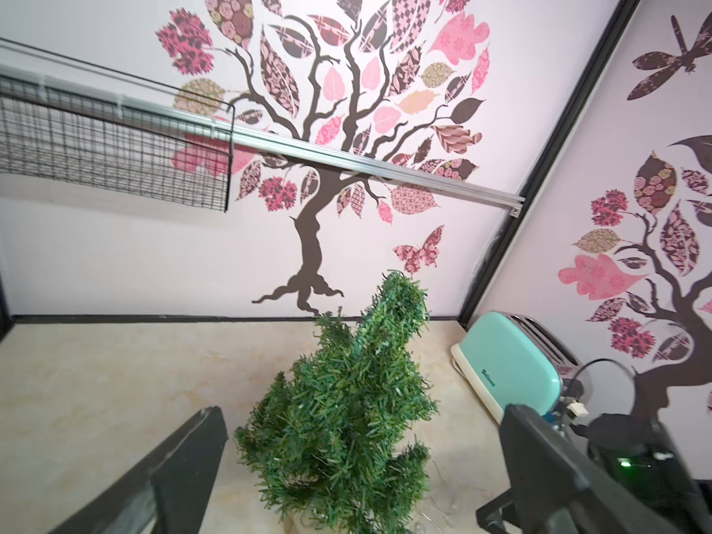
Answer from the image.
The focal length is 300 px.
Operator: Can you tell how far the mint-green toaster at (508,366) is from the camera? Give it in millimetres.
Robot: 717 millimetres
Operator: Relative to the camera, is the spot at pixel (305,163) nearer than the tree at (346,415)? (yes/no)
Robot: no
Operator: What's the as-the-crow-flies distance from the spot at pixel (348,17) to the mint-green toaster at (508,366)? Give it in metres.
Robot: 0.774 metres
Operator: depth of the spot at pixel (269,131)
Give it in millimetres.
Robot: 589 millimetres
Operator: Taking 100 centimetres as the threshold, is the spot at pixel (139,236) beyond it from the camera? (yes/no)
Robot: no
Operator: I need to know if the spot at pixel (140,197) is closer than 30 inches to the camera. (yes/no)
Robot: yes
